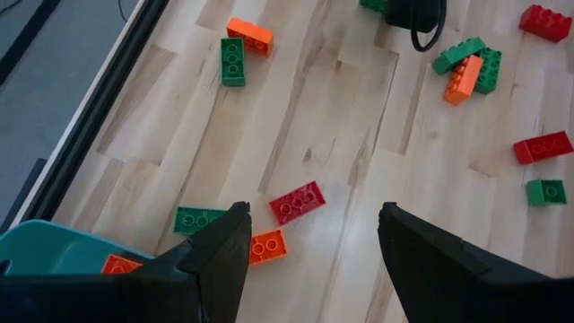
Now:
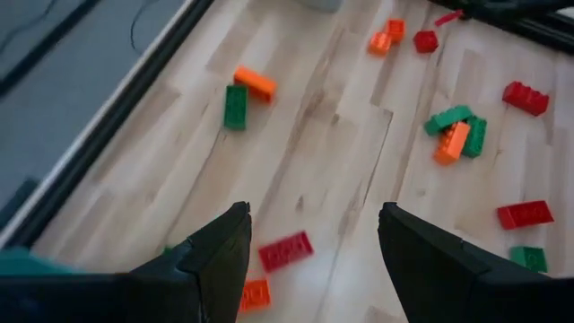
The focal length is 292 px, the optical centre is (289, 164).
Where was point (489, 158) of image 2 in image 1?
[504, 92]
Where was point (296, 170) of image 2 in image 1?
[301, 121]
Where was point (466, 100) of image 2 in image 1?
[479, 32]
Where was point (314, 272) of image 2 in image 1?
[327, 221]
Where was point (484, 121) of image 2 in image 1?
[499, 53]
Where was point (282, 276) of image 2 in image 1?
[295, 227]
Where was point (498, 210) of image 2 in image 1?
[514, 146]
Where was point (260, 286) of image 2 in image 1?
[275, 237]
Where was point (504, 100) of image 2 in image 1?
[520, 27]
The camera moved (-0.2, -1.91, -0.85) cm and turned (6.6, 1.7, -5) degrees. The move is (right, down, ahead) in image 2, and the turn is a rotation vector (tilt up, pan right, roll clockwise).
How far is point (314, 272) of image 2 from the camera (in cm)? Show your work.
In image 1: (327, 221)
Lens distortion: small
Without the rotation = (327, 221) rotated by (-6.6, -1.7, 5) degrees = (313, 259)
Disparity in y = 259 - 272 = -13 px
Pixels from centre = 259 - 164 = 95 px
Depth = (focal length × move down - pixels from centre × move ahead) / disparity = (292 × (-1.91) - 95 × (-0.85)) / (-13) = (-557.72 - (-80.75)) / (-13) = -476.97 / (-13) = 36.7 cm
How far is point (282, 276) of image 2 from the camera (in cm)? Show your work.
In image 1: (295, 227)
Lens distortion: small
Without the rotation = (295, 227) rotated by (-6.6, -1.7, 5) degrees = (279, 263)
Disparity in y = 263 - 276 = -13 px
Pixels from centre = 263 - 164 = 99 px
Depth = (focal length × move down - pixels from centre × move ahead) / disparity = (292 × (-1.91) - 99 × (-0.85)) / (-13) = (-557.72 - (-84.15)) / (-13) = -473.57 / (-13) = 36.4 cm
